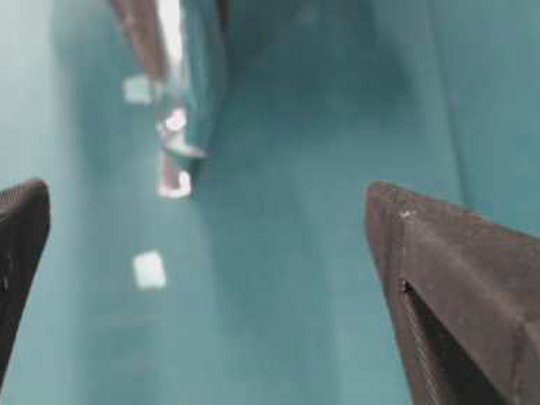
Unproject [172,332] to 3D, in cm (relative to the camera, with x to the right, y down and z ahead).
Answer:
(-4.3, 5.8, 40.7)

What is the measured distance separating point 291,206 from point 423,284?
11.88 inches

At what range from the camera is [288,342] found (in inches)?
16.21

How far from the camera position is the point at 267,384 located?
407 millimetres

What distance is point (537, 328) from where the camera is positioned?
3.51 inches

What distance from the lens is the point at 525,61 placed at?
45.2 centimetres

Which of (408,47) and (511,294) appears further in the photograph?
(408,47)

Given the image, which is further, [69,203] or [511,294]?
[69,203]

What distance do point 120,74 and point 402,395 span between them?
0.641ft

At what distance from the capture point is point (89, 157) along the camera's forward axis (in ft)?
1.37

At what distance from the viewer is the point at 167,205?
1.372 feet

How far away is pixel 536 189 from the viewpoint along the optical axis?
0.44m

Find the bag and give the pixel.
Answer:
(182, 30)

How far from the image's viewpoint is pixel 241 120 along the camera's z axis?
43.0 centimetres

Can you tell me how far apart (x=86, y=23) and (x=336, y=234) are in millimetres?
155

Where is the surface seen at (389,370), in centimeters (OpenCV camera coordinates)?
(5.3, 7.4, 41.4)

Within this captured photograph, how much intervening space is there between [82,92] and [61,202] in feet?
0.17

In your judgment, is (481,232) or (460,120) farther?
(460,120)
